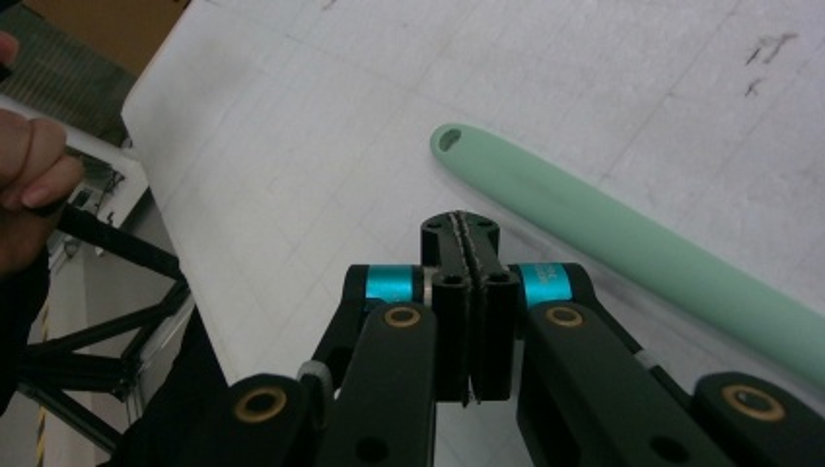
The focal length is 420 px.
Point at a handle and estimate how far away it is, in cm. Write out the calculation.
Pixel: (623, 255)
Edges: (622, 272), (651, 220)
Apparent size = √((651 - 622)² + (272 - 220)²) = 60 px
Physical size ≈ 1.3 cm
Distance = focal length × physical size / apparent size = 420 × 1.3 / 60 = 9.1 cm
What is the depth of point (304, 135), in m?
0.18
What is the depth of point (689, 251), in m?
0.08
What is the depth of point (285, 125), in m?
0.19
